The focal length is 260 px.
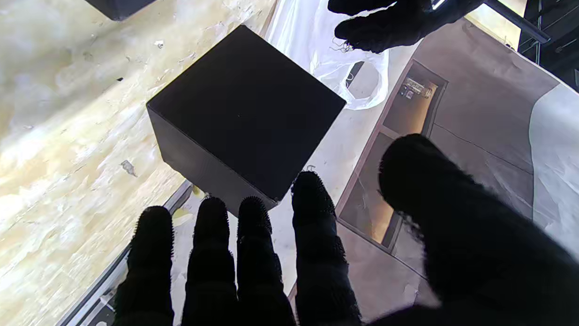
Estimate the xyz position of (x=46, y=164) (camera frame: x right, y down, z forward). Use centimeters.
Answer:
(-16.5, 0.1, 16.3)

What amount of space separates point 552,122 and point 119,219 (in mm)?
1419

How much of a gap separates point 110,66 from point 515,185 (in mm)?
989

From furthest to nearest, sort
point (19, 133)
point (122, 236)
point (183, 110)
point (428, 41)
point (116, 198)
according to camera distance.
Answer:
point (428, 41) → point (122, 236) → point (116, 198) → point (183, 110) → point (19, 133)

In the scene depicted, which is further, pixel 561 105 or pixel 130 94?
pixel 561 105

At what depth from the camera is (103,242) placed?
0.351m

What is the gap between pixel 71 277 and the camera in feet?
1.078

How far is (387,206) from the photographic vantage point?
0.650 meters

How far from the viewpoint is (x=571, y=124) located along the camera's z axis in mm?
1028

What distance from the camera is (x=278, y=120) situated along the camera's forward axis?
247mm

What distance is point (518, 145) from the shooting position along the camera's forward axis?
88.9 cm

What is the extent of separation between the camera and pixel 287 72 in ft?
0.886

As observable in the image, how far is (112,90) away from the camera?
17.4cm

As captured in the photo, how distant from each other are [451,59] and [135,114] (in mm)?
1147

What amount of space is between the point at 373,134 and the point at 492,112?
1.693 ft

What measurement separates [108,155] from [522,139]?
1.186 m

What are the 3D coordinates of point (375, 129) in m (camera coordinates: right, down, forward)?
(0.259, -0.103, 0.792)

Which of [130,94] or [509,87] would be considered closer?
[130,94]

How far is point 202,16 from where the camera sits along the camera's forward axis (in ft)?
0.686

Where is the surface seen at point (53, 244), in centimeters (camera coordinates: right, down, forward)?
(-23.1, 8.0, 23.6)

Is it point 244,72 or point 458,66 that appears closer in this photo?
point 244,72

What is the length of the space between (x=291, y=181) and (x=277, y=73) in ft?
0.378

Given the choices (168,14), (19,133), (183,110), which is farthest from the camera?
(183,110)
